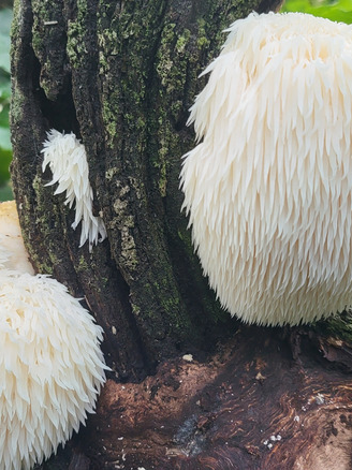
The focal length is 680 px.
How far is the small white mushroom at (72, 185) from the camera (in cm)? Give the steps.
Edge pixels: (52, 129), (82, 246)
Real size ~ 6.7 cm
Size in pixels = sqrt((82 - 52)**2 + (246 - 129)**2) = 121 px
Depth = focal length * real size / size in pixels = 680 * 6.7 / 121 = 37.7 cm
